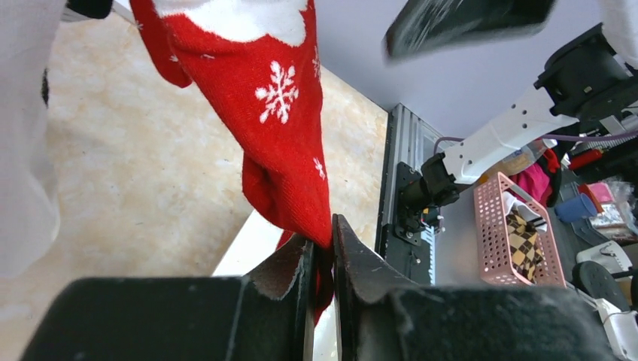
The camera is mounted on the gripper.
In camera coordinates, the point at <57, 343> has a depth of 2.9 cm.
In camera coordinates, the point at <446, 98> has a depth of 85.6 cm.
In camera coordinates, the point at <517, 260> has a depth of 72.7 cm.
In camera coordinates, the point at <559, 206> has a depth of 325.9 cm.
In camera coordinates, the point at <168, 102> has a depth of 49.5 cm.
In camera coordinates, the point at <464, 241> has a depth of 76.1 cm.
